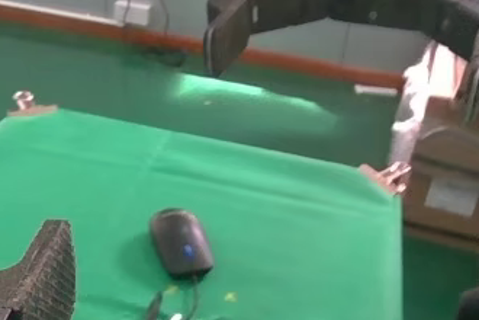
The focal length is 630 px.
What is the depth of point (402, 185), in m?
0.910
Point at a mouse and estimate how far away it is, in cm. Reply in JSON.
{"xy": [185, 252], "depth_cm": 68.0}
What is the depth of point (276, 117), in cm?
266.2
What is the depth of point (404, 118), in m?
2.153
